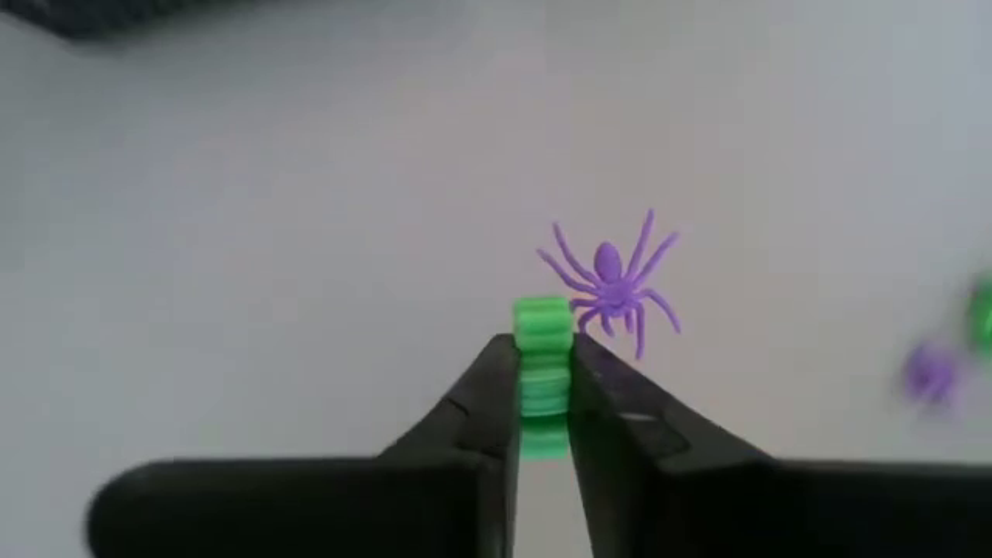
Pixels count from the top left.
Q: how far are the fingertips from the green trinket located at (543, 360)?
10 mm

